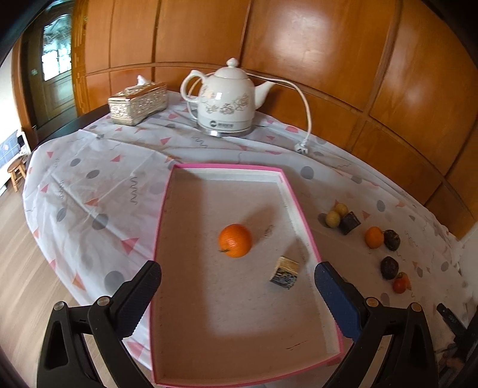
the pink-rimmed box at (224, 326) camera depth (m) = 0.16
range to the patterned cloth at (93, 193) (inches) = 10
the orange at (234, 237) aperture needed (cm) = 4
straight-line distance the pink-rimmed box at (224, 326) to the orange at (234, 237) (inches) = 4
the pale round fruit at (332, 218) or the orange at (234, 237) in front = orange
